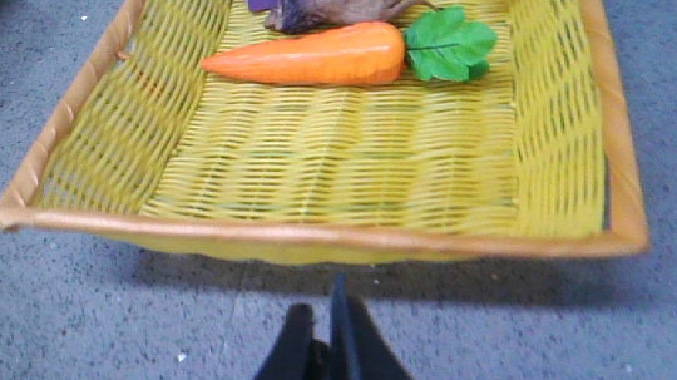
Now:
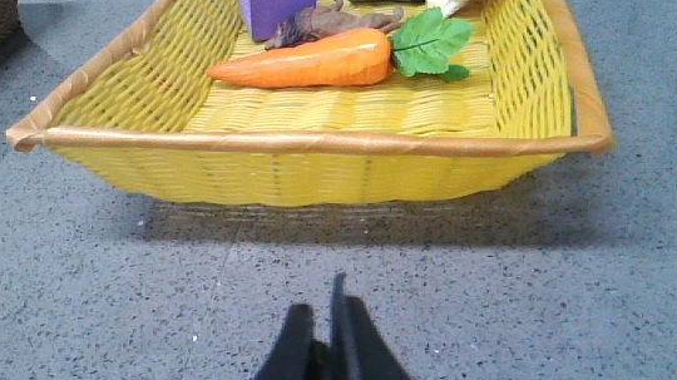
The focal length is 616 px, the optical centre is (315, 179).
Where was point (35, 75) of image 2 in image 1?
[12, 48]
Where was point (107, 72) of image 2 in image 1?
[92, 96]
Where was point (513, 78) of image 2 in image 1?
[539, 97]
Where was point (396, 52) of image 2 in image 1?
[411, 51]
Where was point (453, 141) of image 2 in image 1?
[476, 236]
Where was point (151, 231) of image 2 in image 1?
[152, 273]
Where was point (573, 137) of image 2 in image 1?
[606, 233]
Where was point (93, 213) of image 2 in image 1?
[90, 246]
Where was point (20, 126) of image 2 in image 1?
[4, 203]
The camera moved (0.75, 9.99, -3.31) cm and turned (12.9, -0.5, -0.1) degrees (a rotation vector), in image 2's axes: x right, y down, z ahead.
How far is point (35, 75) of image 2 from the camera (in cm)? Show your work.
Match in image 1: (12, 48)
Lens distortion: small
Corrected for the turn = (12, 48) rotated by (-12.9, 0.5, 0.1) degrees = (25, 188)
Shift in y = 188 − 75 = 113 px
Pixels from centre = 188 − 179 = 9 px
Depth = (focal length × move down − pixels from centre × move ahead) / shift = (616 × 9.99 − 9 × (-3.31)) / 113 = (6153.84 − (-29.79)) / 113 = 6183.63 / 113 = 54.7 cm
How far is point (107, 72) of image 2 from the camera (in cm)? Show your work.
Match in image 1: (92, 96)
Lens distortion: small
Corrected for the turn = (92, 96) rotated by (-12.9, 0.5, 0.1) degrees = (99, 235)
Shift in y = 235 − 72 = 163 px
Pixels from centre = 235 − 179 = 56 px
Depth = (focal length × move down − pixels from centre × move ahead) / shift = (616 × 9.99 − 56 × (-3.31)) / 163 = (6153.84 − (-185.36)) / 163 = 6339.2 / 163 = 38.9 cm
